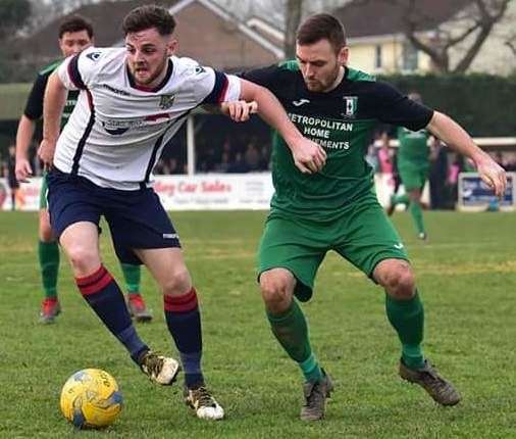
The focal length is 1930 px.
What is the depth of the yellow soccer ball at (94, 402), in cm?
948.4
